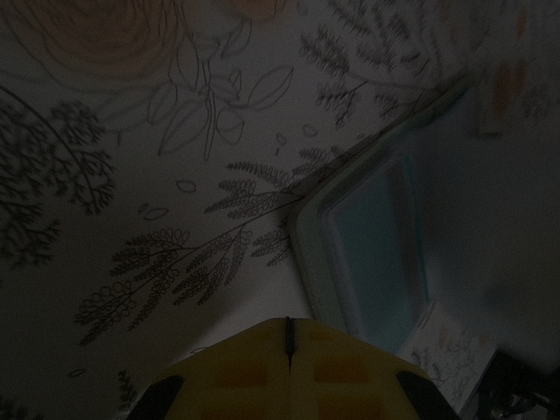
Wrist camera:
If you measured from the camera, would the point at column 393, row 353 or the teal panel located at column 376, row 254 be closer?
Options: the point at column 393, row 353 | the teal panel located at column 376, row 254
the teal panel located at column 376, row 254
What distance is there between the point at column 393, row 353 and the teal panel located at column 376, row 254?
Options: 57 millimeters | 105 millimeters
57 millimeters
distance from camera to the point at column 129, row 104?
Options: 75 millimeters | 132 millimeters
75 millimeters
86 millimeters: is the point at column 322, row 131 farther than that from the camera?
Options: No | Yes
Yes
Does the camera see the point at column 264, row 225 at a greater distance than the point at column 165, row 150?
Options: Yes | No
Yes
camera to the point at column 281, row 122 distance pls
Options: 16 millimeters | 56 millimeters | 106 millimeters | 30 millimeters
106 millimeters
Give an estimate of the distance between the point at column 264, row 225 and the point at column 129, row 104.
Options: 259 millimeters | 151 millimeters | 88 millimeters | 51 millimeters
51 millimeters
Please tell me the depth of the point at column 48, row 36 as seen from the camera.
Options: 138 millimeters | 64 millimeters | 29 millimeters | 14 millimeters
64 millimeters
